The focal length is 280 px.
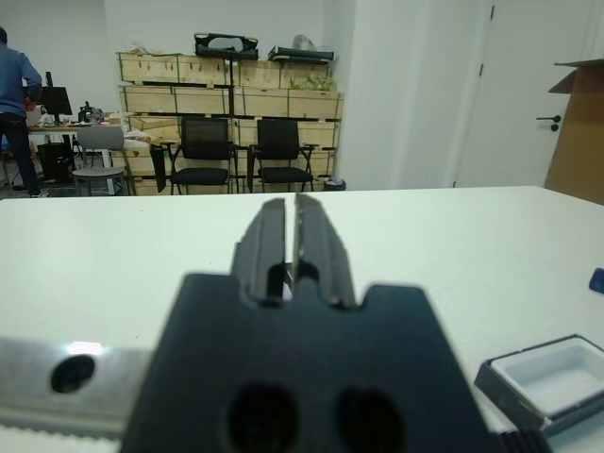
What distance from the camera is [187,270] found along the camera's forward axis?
339 mm

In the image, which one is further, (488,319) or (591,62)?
(591,62)

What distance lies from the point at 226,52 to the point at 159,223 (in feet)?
8.533

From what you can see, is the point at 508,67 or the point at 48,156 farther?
the point at 48,156

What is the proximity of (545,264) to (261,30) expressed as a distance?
10.269ft

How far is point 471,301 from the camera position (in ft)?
0.982

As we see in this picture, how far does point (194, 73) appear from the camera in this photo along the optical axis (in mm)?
2597

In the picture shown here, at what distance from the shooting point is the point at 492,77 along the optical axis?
7.084 ft

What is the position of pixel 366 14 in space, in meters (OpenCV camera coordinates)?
(0.631, -1.716, 2.215)

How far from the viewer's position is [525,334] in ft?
0.842

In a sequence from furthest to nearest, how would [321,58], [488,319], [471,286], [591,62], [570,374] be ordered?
1. [321,58]
2. [591,62]
3. [471,286]
4. [488,319]
5. [570,374]

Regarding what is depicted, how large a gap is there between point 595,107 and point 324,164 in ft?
6.368

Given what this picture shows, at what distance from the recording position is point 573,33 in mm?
1566

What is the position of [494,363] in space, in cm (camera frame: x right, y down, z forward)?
(14.2, 9.4, 19.0)

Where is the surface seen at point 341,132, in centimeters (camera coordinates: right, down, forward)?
(49.7, -89.5, 260.0)

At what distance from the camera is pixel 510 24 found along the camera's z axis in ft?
6.446

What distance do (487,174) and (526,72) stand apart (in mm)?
751

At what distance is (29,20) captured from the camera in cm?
277.3

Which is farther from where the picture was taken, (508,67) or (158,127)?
(158,127)

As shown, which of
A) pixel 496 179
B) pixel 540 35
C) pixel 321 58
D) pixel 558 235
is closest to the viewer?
pixel 558 235

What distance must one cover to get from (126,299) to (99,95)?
378.6 centimetres

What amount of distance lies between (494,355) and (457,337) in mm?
30

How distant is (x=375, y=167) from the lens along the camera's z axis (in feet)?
8.833
